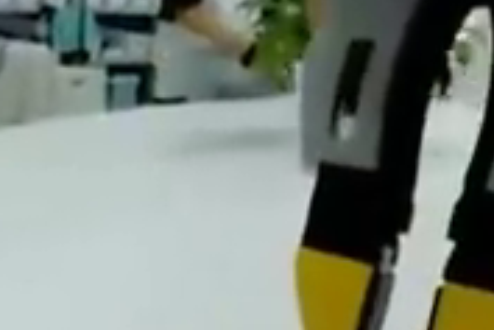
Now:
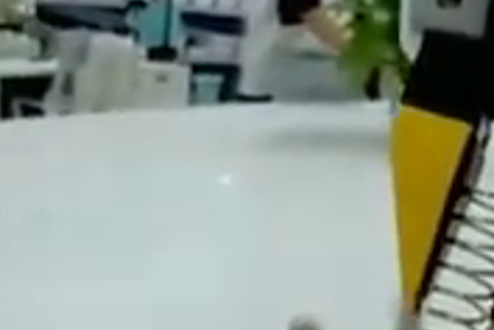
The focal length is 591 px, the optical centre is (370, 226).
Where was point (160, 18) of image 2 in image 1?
[74, 22]
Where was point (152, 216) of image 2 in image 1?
[68, 236]
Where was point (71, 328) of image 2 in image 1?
out of view
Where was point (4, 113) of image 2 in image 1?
out of view
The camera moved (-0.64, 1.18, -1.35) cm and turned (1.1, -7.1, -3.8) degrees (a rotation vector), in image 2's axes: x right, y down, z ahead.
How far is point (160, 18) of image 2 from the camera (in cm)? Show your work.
In image 1: (74, 22)
Lens distortion: too large to triangulate
Depth by eye ≈ 380.9 cm
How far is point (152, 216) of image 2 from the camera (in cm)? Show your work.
In image 1: (68, 236)
Lens distortion: too large to triangulate
Depth by eye ≈ 54.4 cm
